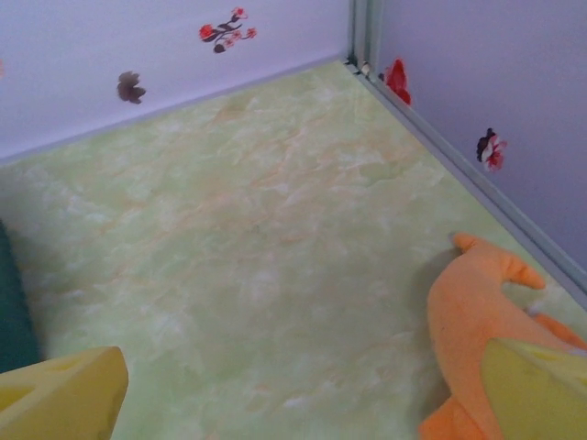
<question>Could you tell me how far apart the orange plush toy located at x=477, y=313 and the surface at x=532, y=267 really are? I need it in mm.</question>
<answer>81 millimetres</answer>
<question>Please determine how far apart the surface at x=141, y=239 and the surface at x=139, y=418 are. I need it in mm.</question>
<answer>149 millimetres</answer>
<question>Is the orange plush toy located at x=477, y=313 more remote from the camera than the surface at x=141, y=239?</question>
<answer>No</answer>
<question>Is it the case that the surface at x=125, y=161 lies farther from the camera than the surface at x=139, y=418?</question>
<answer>Yes</answer>
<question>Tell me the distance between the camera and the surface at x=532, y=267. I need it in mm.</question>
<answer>246 millimetres</answer>
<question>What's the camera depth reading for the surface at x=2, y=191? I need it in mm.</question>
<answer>379 millimetres</answer>
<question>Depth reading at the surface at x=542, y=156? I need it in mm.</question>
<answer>314 millimetres</answer>
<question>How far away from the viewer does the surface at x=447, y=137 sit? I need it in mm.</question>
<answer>422 millimetres</answer>
